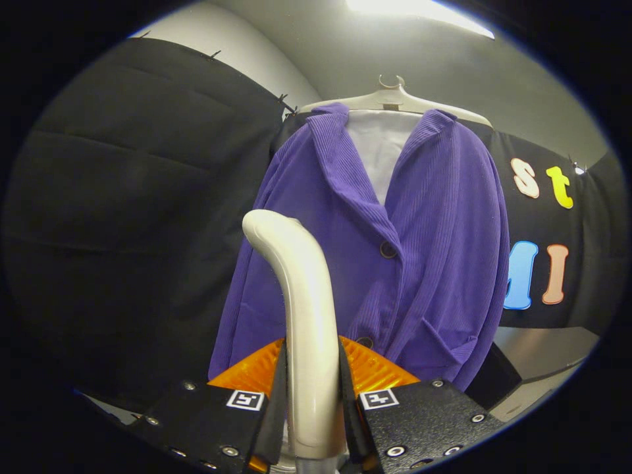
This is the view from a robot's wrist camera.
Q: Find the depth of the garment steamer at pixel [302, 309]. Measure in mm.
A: Roughly 122 millimetres
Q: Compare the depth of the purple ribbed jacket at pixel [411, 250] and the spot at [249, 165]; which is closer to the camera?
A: The purple ribbed jacket at pixel [411, 250]
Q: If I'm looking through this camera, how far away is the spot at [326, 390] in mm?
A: Roughly 87 millimetres
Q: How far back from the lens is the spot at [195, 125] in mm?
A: Roughly 599 millimetres
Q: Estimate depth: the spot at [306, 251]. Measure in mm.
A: Roughly 145 millimetres
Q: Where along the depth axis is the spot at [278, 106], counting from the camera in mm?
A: Roughly 1043 millimetres
